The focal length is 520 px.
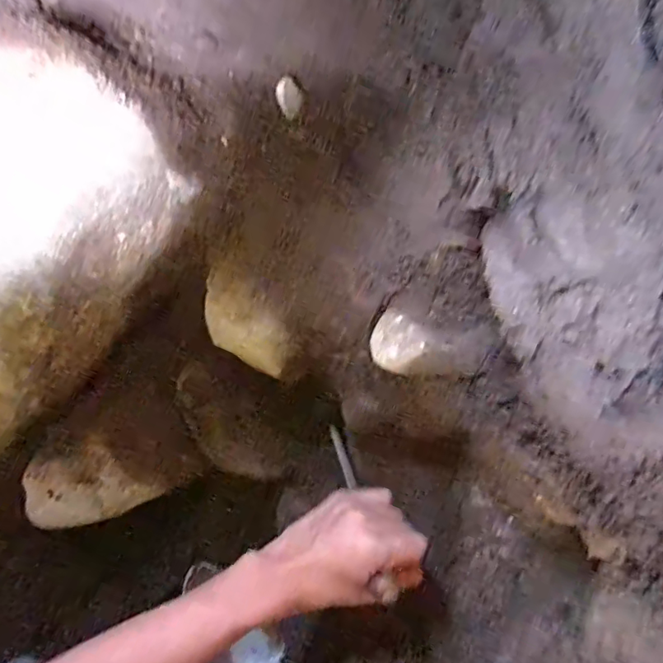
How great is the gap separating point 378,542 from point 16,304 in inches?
12.61

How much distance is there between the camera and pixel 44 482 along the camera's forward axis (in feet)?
1.42

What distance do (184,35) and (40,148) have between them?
0.19 meters

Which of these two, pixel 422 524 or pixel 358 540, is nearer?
pixel 358 540

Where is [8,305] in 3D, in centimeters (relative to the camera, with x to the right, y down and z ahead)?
(-24.4, -1.8, 38.0)

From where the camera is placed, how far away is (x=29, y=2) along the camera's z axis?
0.46 metres

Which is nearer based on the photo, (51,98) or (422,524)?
(51,98)

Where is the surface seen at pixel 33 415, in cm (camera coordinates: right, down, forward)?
(-27.0, 7.7, 44.5)

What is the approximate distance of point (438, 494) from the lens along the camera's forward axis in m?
0.47

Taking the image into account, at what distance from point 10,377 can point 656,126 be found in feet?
1.52

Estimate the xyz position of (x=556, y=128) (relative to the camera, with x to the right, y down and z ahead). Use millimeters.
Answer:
(98, -87, 249)

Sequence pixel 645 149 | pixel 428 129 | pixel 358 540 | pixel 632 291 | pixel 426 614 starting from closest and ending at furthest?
1. pixel 645 149
2. pixel 632 291
3. pixel 358 540
4. pixel 428 129
5. pixel 426 614

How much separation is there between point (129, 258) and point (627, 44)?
0.36 metres

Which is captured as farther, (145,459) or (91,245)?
(145,459)

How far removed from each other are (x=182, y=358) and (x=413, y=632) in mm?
338

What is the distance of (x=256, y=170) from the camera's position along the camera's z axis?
18.16 inches

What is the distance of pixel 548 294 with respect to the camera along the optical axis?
27.3 centimetres

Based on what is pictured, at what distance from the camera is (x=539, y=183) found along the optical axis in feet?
0.86

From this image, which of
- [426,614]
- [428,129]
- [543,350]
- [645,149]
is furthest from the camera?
[426,614]

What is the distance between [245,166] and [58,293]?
18.7 centimetres

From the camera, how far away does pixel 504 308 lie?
29.3cm

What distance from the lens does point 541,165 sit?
26.1 centimetres

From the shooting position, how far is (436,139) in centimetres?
39.4
